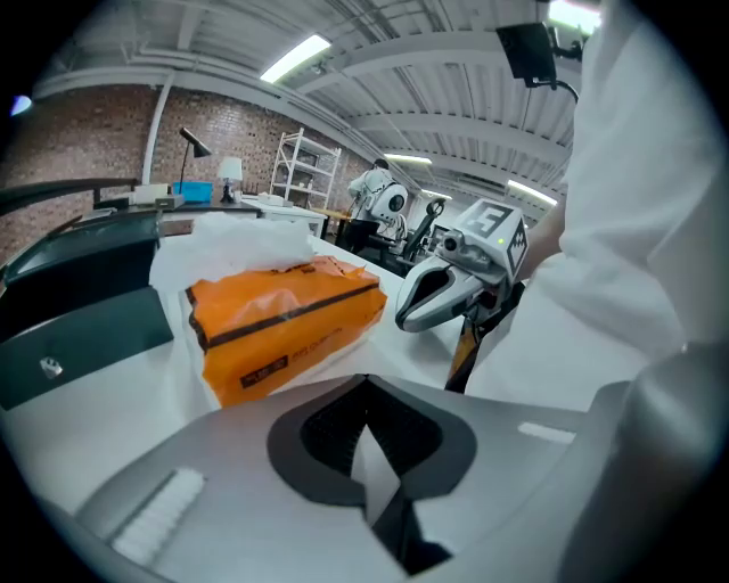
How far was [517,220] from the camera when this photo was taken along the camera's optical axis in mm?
133

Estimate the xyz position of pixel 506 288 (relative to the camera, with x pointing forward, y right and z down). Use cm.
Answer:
(15.2, 14.9, -0.2)

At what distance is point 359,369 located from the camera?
150mm

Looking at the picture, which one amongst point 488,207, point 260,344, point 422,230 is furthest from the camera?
point 422,230

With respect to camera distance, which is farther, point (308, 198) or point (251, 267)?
point (308, 198)

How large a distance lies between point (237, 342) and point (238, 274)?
0.041 metres

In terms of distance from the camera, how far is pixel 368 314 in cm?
14.3

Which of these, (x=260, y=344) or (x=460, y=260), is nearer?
(x=260, y=344)

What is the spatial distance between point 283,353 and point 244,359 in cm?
2.1

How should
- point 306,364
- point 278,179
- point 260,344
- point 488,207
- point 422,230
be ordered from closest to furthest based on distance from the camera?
point 260,344
point 306,364
point 488,207
point 422,230
point 278,179

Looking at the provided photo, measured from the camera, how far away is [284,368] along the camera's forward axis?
86 millimetres

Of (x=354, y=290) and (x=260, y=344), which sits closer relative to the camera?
(x=260, y=344)

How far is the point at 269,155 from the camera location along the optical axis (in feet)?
7.987

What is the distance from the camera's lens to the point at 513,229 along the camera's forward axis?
0.133 m

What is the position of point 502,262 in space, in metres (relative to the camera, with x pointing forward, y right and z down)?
(0.140, 0.133, -0.027)

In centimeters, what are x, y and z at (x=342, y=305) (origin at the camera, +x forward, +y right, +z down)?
(11.3, -1.5, 1.0)

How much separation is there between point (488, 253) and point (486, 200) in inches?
3.21

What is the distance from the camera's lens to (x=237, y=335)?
64mm

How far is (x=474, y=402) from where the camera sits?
0.057 meters

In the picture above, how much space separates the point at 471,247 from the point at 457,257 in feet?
0.062

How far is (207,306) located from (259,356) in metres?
0.034

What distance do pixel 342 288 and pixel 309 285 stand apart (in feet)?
0.076

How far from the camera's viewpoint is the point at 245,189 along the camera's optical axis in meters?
2.427
